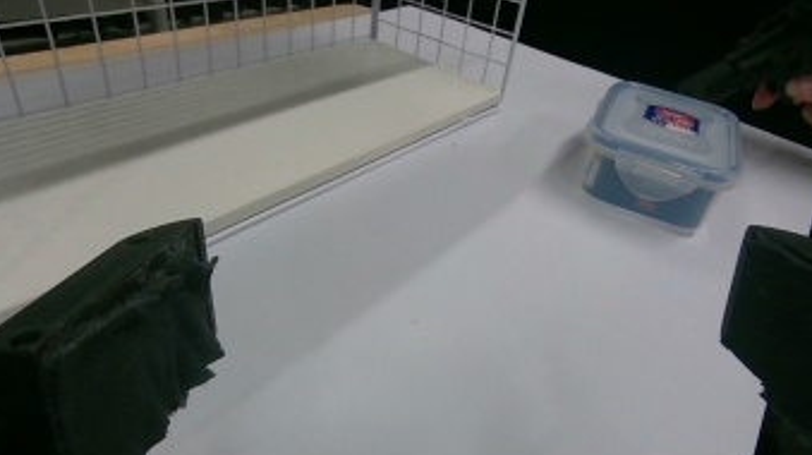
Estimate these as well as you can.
Q1. Edge to edge, how wide is the box at pixel (664, 137)?
A1. 88 millimeters

Q2. the depth at the box at pixel (664, 137)?
A2. 325 millimeters

